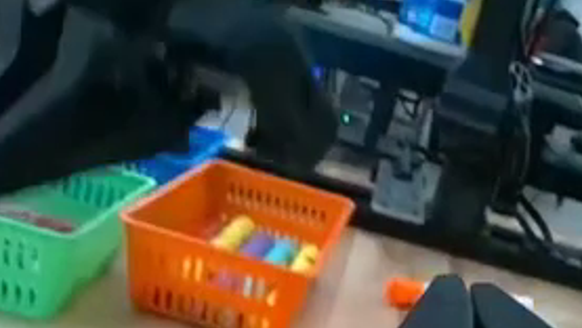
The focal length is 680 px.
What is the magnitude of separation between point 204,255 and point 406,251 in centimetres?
26.2

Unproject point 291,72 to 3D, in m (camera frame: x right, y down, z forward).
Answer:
(0.001, -0.029, 0.221)

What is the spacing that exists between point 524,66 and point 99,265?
1.209 ft

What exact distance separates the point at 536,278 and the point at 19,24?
1.597 ft

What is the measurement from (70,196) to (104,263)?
6.4 centimetres

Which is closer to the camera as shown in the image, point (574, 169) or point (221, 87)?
point (221, 87)

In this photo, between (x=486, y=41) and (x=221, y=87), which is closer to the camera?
(x=221, y=87)

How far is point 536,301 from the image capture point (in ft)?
1.792

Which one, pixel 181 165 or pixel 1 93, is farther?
pixel 181 165

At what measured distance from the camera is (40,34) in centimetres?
27.2

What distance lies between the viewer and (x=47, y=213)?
463mm

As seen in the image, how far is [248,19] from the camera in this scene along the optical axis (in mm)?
213

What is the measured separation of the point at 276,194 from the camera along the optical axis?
1.681ft

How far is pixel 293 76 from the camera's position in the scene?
22.2 centimetres

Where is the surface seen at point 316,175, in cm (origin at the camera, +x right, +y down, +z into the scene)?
(2.7, 1.2, 67.8)

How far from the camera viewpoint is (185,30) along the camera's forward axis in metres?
0.221

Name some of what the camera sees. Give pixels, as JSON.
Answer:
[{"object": "orange bin", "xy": [236, 247]}]

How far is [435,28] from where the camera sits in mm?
899
